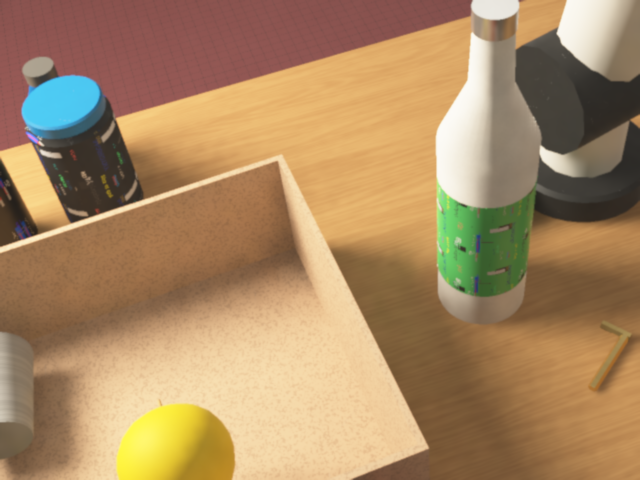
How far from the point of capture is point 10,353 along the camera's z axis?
72.9 centimetres

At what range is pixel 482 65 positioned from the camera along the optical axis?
23.29 inches

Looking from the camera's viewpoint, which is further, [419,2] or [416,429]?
[419,2]

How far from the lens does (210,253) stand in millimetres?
813

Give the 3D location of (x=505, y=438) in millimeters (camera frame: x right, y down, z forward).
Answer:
(146, 156, 702)

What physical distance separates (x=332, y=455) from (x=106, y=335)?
241 millimetres

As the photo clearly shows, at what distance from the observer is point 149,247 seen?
78.0 centimetres

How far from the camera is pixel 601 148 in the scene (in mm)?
797

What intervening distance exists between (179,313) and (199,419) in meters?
0.212

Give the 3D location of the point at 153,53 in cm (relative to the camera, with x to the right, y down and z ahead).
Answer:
(-39.4, -44.1, 210.9)

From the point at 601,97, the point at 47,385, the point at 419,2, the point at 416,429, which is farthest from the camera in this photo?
the point at 419,2

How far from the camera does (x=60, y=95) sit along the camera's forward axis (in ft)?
2.665

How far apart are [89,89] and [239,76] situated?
1.228 metres

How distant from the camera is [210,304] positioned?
816mm

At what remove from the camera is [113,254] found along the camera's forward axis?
0.771 m

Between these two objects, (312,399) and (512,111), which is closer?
(512,111)

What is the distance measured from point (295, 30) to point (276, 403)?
1.506 m
